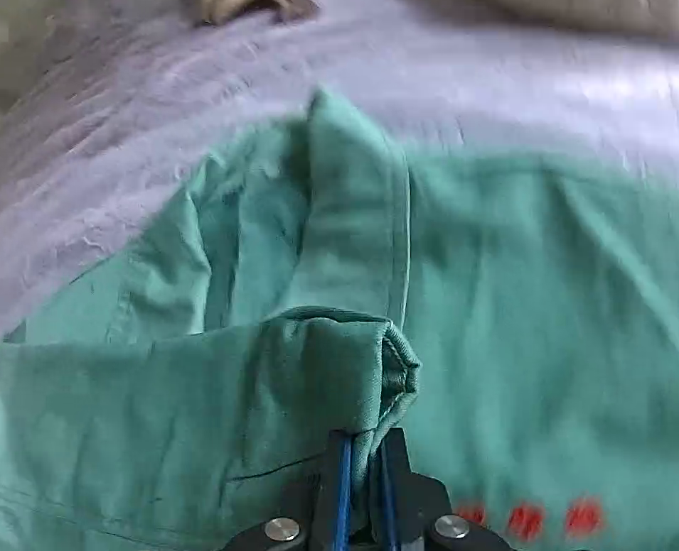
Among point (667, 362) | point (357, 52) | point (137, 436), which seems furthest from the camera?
point (357, 52)

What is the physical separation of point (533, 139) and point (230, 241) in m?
0.181

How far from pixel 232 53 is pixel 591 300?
47.0 centimetres

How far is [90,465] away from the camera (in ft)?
0.603

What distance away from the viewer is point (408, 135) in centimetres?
26.6

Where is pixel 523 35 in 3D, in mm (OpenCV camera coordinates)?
(155, -216, 320)

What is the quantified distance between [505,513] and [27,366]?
29.2cm

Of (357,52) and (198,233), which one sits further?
(357,52)

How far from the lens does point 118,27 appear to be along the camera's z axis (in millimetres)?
907

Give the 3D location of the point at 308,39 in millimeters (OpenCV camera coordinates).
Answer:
(-35, -256, 427)

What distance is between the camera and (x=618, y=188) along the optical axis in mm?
168

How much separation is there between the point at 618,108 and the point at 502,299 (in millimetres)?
181

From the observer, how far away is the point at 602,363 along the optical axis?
0.137 m

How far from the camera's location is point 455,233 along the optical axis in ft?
0.609

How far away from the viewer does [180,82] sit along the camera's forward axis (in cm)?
46.9

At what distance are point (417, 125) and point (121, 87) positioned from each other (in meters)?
0.520

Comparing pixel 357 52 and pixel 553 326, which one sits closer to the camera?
pixel 553 326

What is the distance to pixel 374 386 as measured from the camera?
0.405 feet

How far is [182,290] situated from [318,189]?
0.088 m

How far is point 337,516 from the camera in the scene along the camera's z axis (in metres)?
0.079

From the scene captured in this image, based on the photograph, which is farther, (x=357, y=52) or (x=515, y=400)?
(x=357, y=52)

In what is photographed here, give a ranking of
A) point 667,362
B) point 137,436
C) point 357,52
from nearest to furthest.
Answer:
point 667,362 → point 137,436 → point 357,52

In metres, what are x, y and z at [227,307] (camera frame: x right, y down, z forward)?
(-0.055, 0.015, 0.212)
